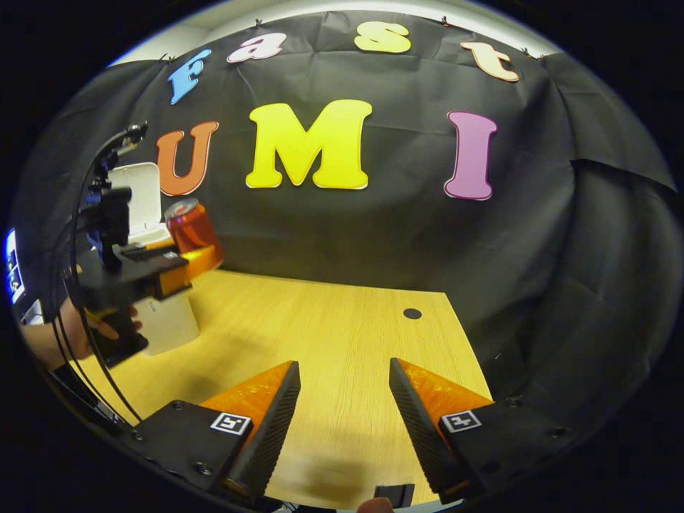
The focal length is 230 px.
[request] What's the depth to point x=194, y=181?
[reply] Roughly 0.62 meters
[request] In this picture, how far from the camera is point x=368, y=402?
[reply] Roughly 0.33 meters
[request] What distance separates point x=194, y=181 from point x=368, y=402?
[reply] Roughly 0.86 meters
[request] What's the depth to point x=501, y=338?
[reply] Roughly 0.73 meters
[request] Identify the one closer to the camera: point x=283, y=345 or point x=411, y=297.
[reply] Point x=283, y=345
[request] Give the depth of point x=353, y=336 relative to the camera.
[reply] Roughly 0.52 meters
